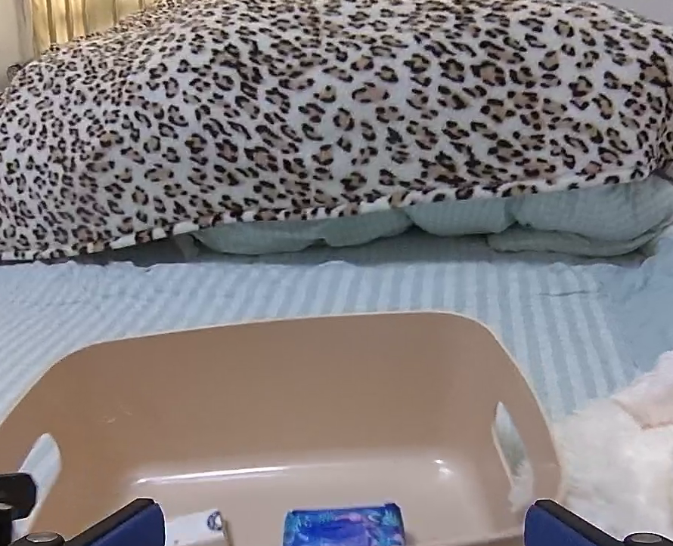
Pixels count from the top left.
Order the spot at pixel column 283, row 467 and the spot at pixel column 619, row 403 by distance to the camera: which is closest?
The spot at pixel column 619, row 403

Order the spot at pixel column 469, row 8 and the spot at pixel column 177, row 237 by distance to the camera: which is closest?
The spot at pixel column 469, row 8

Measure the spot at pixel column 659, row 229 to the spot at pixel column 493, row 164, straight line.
11 in

